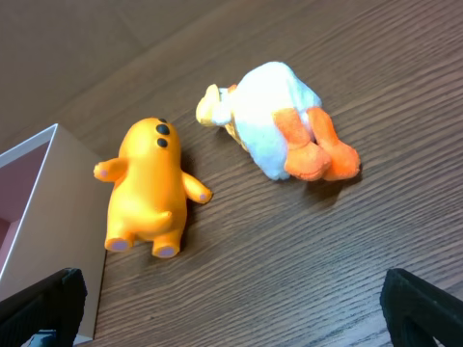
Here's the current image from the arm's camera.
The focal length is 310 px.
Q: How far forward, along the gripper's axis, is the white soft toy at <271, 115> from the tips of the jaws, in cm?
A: Roughly 15.0 centimetres
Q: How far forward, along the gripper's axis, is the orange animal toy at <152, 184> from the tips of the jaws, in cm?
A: Roughly 15.8 centimetres
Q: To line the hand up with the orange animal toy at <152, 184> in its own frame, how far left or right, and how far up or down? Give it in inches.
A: Left by 2.5 inches and down by 1.8 inches
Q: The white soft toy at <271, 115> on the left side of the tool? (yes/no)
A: No
